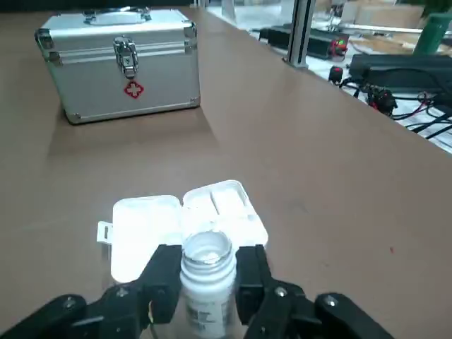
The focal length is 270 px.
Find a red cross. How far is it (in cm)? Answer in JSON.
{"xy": [133, 89], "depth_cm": 49.1}
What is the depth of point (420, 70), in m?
0.606
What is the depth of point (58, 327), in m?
0.086
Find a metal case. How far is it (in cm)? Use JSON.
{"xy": [92, 70], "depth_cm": 45.0}
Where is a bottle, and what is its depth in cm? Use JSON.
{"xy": [207, 293], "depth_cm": 11.8}
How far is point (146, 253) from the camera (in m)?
0.274
